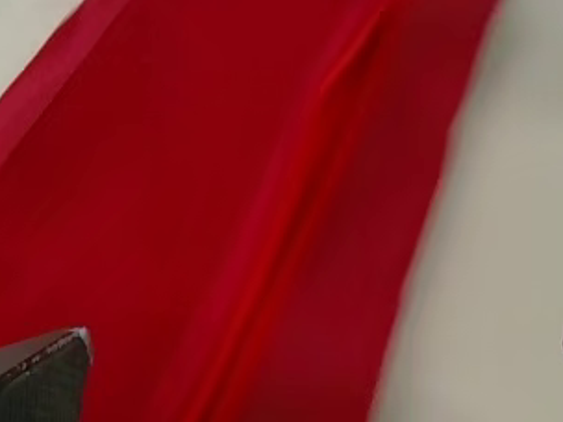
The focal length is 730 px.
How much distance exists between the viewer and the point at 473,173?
0.797 feet

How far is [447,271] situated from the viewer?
8.62 inches

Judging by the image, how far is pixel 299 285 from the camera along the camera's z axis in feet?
0.702

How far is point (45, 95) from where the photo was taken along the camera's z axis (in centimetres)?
28.3

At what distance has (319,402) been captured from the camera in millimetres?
191

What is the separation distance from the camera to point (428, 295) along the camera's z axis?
0.214 meters

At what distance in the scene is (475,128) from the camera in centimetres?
25.5
